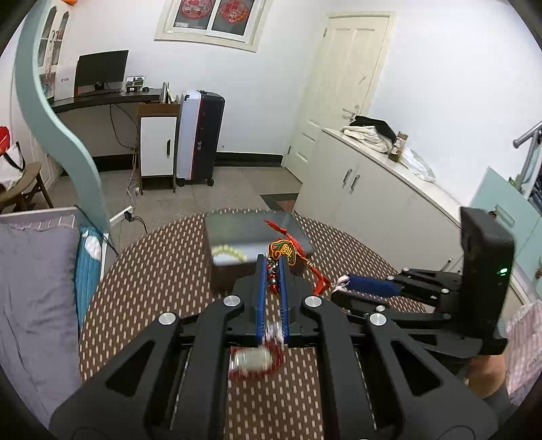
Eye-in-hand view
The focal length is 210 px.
[request] How far into the scene is point (136,165), counting from the camera?
[reply] 1.51m.
[request] From this vantage point, how far off is point (345,88)?
[reply] 1.61m.
[request] What's the depth of point (221,148) in this frame?
[reply] 2.20m.
[request] Check the photo: how much farther is point (399,209) than point (267,389)?
[reply] 0.73m.
[request] Let me know the depth of point (333,64).
[reply] 1.68m.
